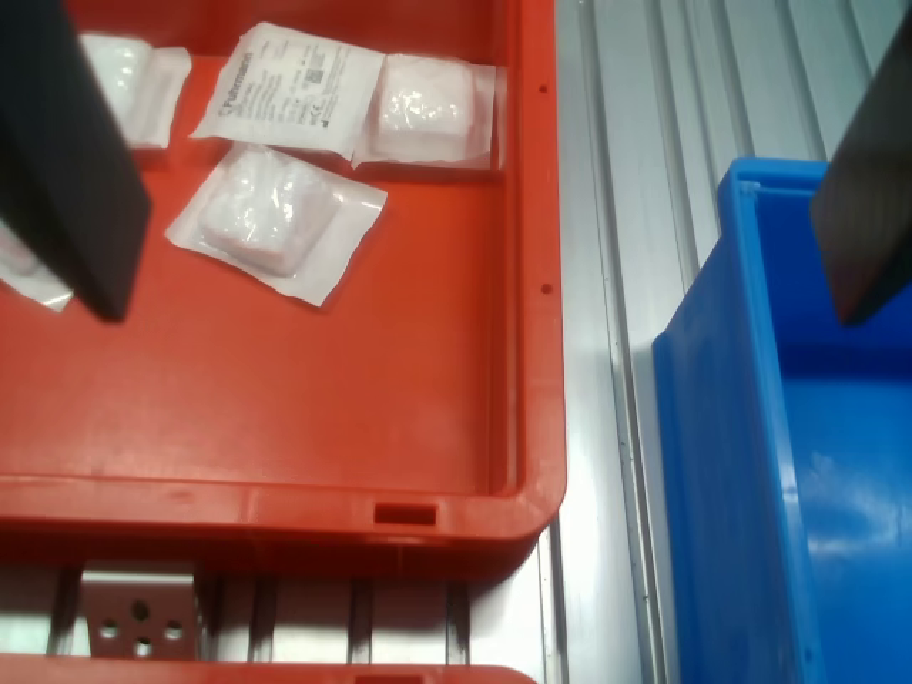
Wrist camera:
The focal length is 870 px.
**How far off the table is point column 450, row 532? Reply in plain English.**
It's 8.1 centimetres up.

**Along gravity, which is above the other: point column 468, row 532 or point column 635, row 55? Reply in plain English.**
Point column 468, row 532 is higher.

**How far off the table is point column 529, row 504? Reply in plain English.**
Its height is 8.0 centimetres.

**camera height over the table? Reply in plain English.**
It's 37.3 centimetres up.

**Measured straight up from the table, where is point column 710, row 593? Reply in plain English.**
Its height is 3.8 centimetres.

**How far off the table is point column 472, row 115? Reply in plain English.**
Its height is 2.3 centimetres.

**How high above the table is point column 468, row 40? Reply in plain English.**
Its height is 2.8 centimetres.

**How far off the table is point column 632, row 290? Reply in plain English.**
Its height is 0.0 centimetres.

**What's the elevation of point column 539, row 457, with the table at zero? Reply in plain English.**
Its height is 8.0 centimetres.

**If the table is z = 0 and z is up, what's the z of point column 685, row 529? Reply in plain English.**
Its height is 1.5 centimetres.

